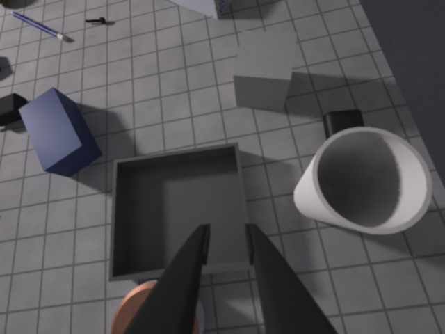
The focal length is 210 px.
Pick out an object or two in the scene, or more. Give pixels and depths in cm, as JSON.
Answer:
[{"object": "charger", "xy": [11, 108], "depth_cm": 29.6}, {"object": "bolt", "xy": [100, 20], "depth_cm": 33.9}, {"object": "tray", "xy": [175, 208], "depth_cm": 24.7}, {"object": "pen", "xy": [40, 27], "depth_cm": 35.4}, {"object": "plug", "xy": [341, 121], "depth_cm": 23.2}, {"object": "block", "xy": [59, 133], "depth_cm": 25.5}]

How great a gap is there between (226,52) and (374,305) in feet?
1.127

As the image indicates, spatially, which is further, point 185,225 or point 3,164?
point 3,164

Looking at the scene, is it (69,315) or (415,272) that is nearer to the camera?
(415,272)

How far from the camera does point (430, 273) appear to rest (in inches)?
7.93

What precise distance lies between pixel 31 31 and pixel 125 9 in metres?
0.174

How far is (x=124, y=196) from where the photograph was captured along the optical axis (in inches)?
9.87

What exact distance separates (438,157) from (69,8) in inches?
61.16

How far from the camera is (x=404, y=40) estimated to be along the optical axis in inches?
49.31

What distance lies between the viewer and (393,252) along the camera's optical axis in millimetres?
210

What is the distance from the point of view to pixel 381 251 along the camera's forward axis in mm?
211

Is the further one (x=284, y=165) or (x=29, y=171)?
(x=29, y=171)

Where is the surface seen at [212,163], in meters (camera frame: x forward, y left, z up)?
(0.256, 0.012, 0.004)

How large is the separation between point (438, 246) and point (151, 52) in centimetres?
42.5

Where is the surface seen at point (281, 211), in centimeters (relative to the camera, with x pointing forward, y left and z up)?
(23.4, -6.7, -5.0)

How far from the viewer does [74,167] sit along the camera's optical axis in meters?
0.268

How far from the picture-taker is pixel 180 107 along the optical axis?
0.285 meters

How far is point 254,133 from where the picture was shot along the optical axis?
0.860 feet
